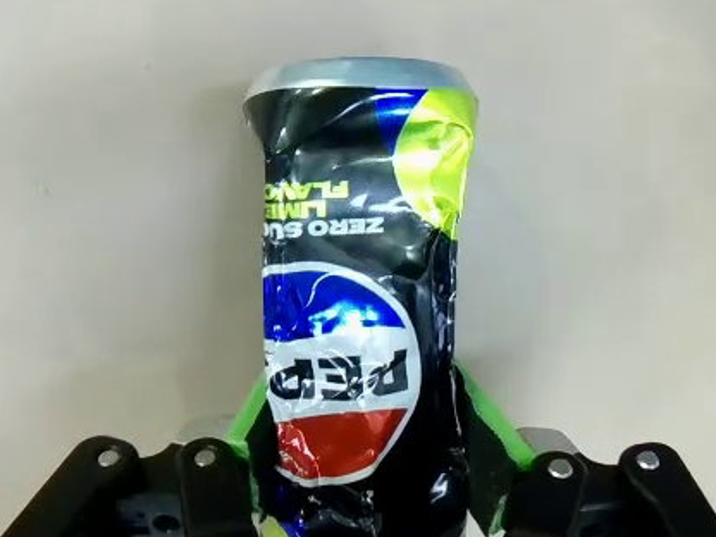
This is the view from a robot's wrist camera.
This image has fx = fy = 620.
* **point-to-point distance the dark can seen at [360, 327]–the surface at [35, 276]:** 4 in
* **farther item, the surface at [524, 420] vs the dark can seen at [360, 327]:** the surface at [524, 420]
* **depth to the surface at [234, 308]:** 6 in
